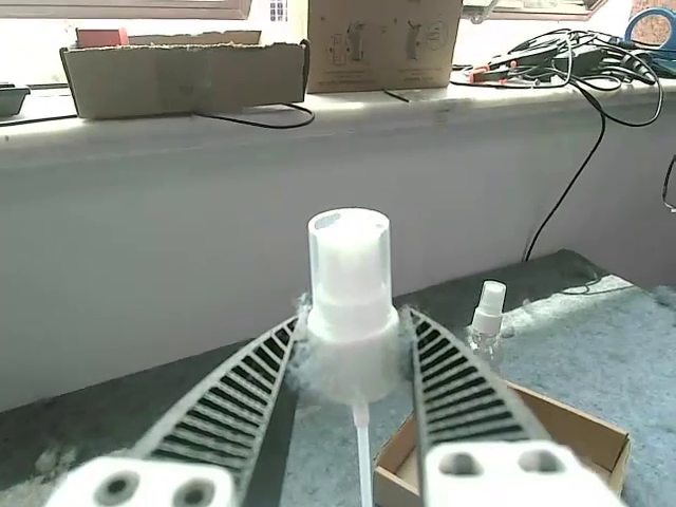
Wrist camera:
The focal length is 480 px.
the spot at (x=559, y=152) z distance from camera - 67.4 centimeters
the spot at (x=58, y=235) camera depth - 41.4 centimeters
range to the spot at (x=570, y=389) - 49.3 centimeters
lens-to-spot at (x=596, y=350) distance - 55.2 centimeters
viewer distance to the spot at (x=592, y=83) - 59.2 centimeters
